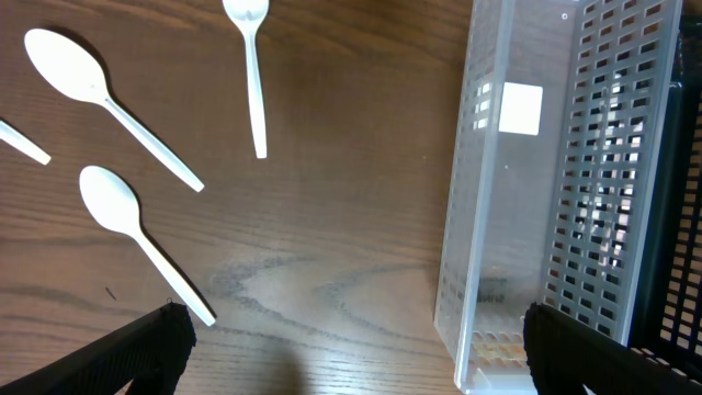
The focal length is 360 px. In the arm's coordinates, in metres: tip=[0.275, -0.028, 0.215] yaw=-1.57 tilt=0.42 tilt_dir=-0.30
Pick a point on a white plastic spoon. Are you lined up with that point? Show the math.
White plastic spoon: at (13, 137)
Where the gripper would land: (318, 221)
Error right in the picture ≈ -0.245 m
Error up in the picture ≈ 0.069 m
Picture right, in the arm's axes = (cos(yaw), sin(yaw)) = (cos(-1.57), sin(-1.57)) = (0.001, -1.000)
Picture up, in the arm's axes = (-sin(yaw), cos(yaw)) = (1.000, 0.001)
Move = error right * picture right + error up * picture up = -0.245 * (0.001, -1.000) + 0.069 * (1.000, 0.001) = (0.069, 0.245) m
Target = tip + move = (0.275, -0.028) + (0.069, 0.245) = (0.344, 0.217) m
Distance to move = sqrt(0.069^2 + 0.245^2) = 0.255 m
Lined up (within 0.02 m)? 0.255 >= 0.02, so no
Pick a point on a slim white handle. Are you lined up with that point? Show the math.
Slim white handle: at (147, 138)
Where the gripper would land: (318, 221)
Error right in the picture ≈ -0.144 m
Error up in the picture ≈ 0.071 m
Picture right, in the arm's axes = (cos(yaw), sin(yaw)) = (cos(-1.57), sin(-1.57)) = (0.001, -1.000)
Picture up, in the arm's axes = (-sin(yaw), cos(yaw)) = (1.000, 0.001)
Move = error right * picture right + error up * picture up = -0.144 * (0.001, -1.000) + 0.071 * (1.000, 0.001) = (0.071, 0.144) m
Target = tip + move = (0.275, -0.028) + (0.071, 0.144) = (0.346, 0.116) m
Distance to move = sqrt(0.071^2 + 0.144^2) = 0.161 m
Lined up (within 0.02 m)? 0.161 >= 0.02, so no
